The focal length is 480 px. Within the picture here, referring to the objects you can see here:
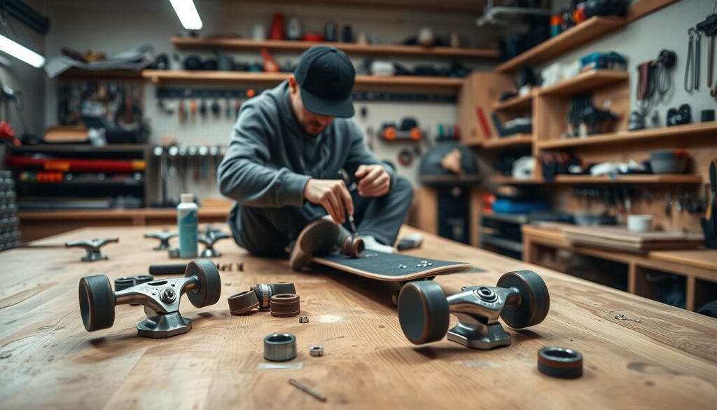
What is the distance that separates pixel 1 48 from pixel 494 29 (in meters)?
4.41

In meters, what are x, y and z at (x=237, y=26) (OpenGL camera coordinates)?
(-1.20, 1.76, -4.71)

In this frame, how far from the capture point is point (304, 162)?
200 cm

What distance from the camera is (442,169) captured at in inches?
174

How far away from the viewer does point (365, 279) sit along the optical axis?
153 centimetres

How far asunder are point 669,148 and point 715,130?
493mm

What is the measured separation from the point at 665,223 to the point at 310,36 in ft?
11.0

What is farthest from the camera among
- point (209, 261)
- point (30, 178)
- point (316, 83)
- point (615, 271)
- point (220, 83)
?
point (220, 83)

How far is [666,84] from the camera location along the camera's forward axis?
273 cm

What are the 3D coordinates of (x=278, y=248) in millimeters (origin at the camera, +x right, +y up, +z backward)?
(-338, -183, -2018)

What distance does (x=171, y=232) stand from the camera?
7.77 feet

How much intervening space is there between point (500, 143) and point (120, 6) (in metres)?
3.79

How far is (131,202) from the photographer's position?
13.4ft

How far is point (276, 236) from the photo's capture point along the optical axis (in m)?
1.95

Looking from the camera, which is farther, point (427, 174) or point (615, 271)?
point (427, 174)

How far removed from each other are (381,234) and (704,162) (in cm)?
190

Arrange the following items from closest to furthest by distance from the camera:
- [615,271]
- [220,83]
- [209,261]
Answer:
[209,261], [615,271], [220,83]

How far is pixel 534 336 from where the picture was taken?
92 cm

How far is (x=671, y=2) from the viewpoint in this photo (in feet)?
8.74

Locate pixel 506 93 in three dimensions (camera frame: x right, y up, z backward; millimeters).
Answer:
(1359, 1022, -4391)

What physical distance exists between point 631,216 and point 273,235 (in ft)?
6.49

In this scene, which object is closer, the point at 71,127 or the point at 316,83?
the point at 316,83

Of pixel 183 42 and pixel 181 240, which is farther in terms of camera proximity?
pixel 183 42
